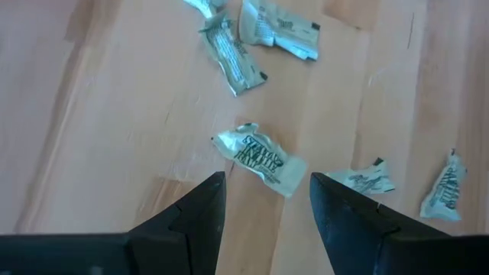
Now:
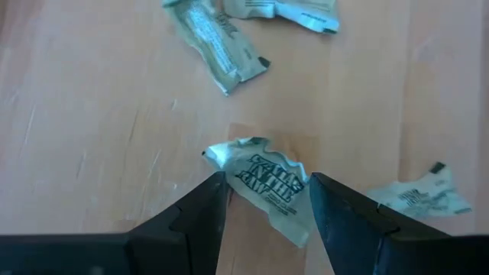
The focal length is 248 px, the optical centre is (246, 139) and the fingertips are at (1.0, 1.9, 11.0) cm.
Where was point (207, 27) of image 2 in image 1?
[227, 48]
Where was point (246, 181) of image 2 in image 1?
[242, 160]
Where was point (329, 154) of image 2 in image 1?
[304, 144]
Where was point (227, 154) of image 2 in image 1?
[229, 138]
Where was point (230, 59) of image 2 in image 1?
[241, 72]
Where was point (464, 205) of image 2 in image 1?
[391, 187]
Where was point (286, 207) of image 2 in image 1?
[272, 176]
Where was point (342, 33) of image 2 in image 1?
[320, 61]
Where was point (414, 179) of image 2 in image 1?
[361, 168]
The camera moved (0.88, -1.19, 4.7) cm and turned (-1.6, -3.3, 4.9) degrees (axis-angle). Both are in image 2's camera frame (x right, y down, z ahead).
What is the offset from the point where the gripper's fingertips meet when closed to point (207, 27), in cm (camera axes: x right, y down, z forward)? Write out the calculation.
Match in image 1: (227, 48)
Lens distortion: small
Corrected for the turn = (227, 48) rotated by (1.6, 3.3, -4.9) degrees = (233, 42)
Parallax in x = 233 − 207 = 26 px
Pixels from centre = 233 − 246 = -13 px
Depth = (focal length × move right − pixels from centre × move ahead) ÷ parallax = (248 × 0.88 − (-13) × 4.7) ÷ 26 = (218.24 − (-61.1)) ÷ 26 = 279.34 ÷ 26 = 10.7 cm
Right of the camera = (x − centre x) × depth ÷ focal length = (207 − 246) × 10.7 ÷ 248 = -1.7 cm
Down from the camera = (y − centre y) × depth ÷ focal length = (27 − 139) × 10.7 ÷ 248 = -4.8 cm
Offset = (right, down, depth) − fingertips = (-1.7, -4.8, 10.7) − (1.0, 1.9, 11.0) = (-2.7, -6.7, -0.3) cm
Between the fingers? no
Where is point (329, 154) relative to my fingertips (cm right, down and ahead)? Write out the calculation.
Match in image 1: (304, 144)
Lens distortion: small
Corrected for the turn = (304, 144) rotated by (1.6, 3.3, -4.9) degrees = (319, 131)
Parallax in y = 131 − 154 = -23 px
Pixels from centre = 131 − 139 = -8 px
Depth = (focal length × move down − pixels from centre × move ahead) ÷ parallax = (248 × (-1.19) − (-8) × 4.7) ÷ (-23) = (-295.12 − (-37.6)) ÷ (-23) = -257.52 ÷ (-23) = 11.2 cm
Right of the camera = (x − centre x) × depth ÷ focal length = (329 − 246) × 11.2 ÷ 248 = 3.7 cm
Down from the camera = (y − centre y) × depth ÷ focal length = (154 − 139) × 11.2 ÷ 248 = 0.7 cm
Offset = (right, down, depth) − fingertips = (3.7, 0.7, 11.2) − (1.0, 1.9, 11.0) = (2.7, -1.2, 0.2) cm
Between the fingers? maybe
